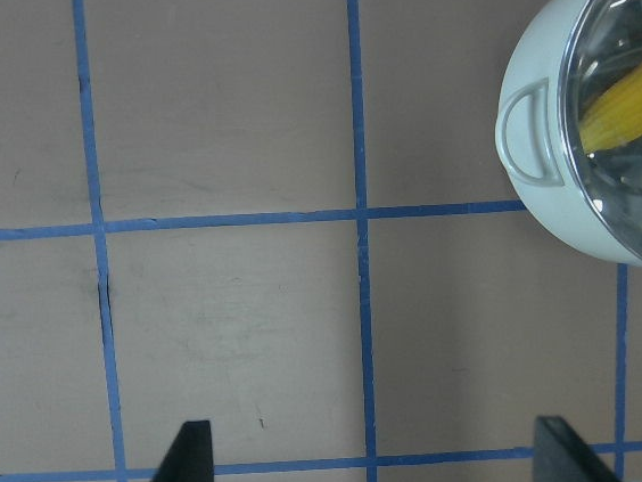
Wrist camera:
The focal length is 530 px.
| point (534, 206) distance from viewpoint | 41.6 centimetres |
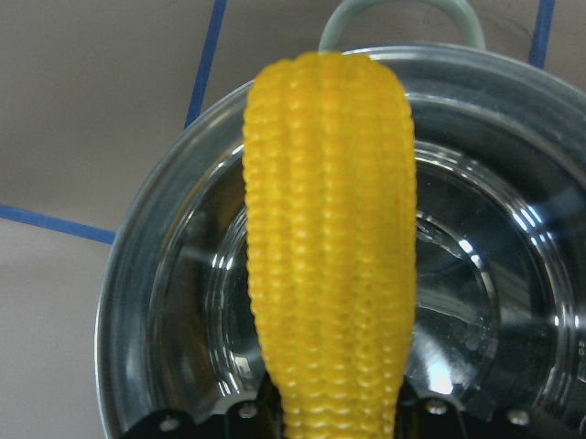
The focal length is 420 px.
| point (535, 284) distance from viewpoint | 22.9 centimetres |
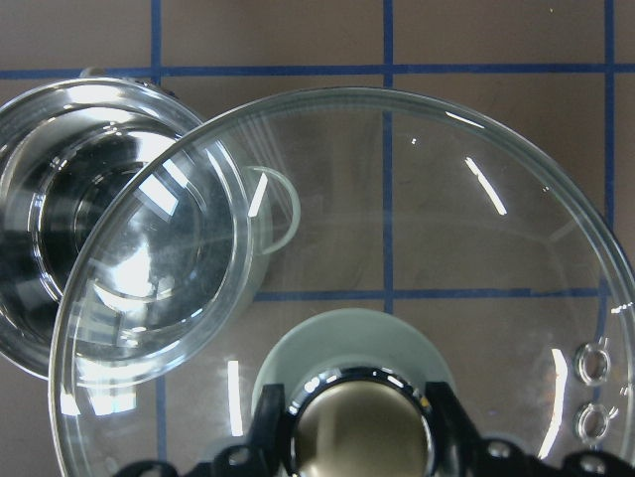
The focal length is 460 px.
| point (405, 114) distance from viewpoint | 22.1 centimetres |
